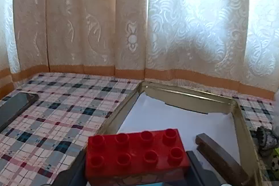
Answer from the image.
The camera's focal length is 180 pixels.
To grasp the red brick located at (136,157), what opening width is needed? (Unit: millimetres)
Approx. 33mm

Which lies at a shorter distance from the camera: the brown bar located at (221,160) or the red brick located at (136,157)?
The red brick

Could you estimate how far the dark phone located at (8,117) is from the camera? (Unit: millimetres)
Approx. 284mm

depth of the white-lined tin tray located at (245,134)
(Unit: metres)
Approx. 0.222m

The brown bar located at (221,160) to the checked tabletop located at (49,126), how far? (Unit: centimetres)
Approx. 28.1cm

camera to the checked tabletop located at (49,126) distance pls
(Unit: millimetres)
Approx. 286mm

